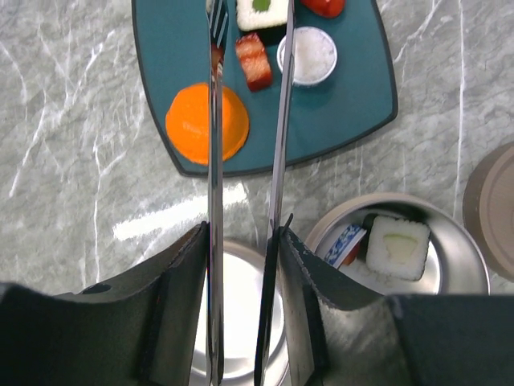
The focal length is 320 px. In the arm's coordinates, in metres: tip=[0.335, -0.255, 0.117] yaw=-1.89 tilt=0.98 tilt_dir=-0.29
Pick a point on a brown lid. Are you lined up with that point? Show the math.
Brown lid: pixel (487, 209)
Where the gripper would land if lowered straight down: (254, 229)
Offset right in the image ≈ 0.170 m
Offset up in the image ≈ 0.016 m
Image right, in the arm's axes = (cos(yaw), sin(yaw)) = (cos(-1.89), sin(-1.89)) = (-0.314, -0.949)
Image up, in the arm's axes = (-sin(yaw), cos(yaw)) = (0.949, -0.314)
Move = offset right × image right + offset up × image up = 0.170 × (-0.314, -0.949) + 0.016 × (0.949, -0.314) = (-0.038, -0.166) m
Goal = tip + move = (0.335, -0.255) + (-0.038, -0.166) = (0.297, -0.421) m
Distance to move = √((-0.038)² + (-0.166)²) = 0.170 m
Lined up (within 0.02 m)? 0.170 ≥ 0.02, so no
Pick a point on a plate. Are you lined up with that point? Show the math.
Plate: pixel (338, 112)
Where the gripper would land if lowered straight down: (254, 229)
Offset right in the image ≈ 0.063 m
Offset up in the image ≈ 0.089 m
Image right, in the arm's axes = (cos(yaw), sin(yaw)) = (cos(-1.89), sin(-1.89)) = (-0.314, -0.949)
Image up, in the arm's axes = (-sin(yaw), cos(yaw)) = (0.949, -0.314)
Move = offset right × image right + offset up × image up = 0.063 × (-0.314, -0.949) + 0.089 × (0.949, -0.314) = (0.065, -0.088) m
Goal = tip + move = (0.335, -0.255) + (0.065, -0.088) = (0.400, -0.343) m
Distance to move = √(0.065² + (-0.088)²) = 0.109 m
Lined up (within 0.02 m)? 0.109 ≥ 0.02, so no
